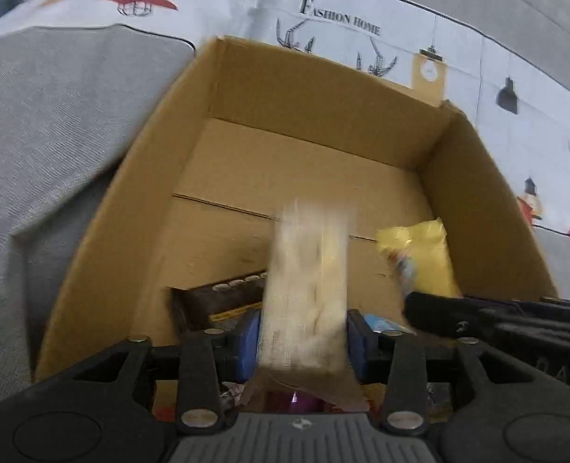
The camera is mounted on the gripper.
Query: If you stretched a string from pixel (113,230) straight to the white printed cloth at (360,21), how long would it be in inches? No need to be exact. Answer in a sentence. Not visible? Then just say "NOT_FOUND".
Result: distance from pixel (113,230) to the white printed cloth at (360,21) is roughly 18 inches
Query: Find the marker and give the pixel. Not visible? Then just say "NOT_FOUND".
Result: NOT_FOUND
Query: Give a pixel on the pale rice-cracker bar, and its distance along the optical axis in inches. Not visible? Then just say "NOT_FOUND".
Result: (309,289), 6 inches
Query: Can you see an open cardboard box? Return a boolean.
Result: True
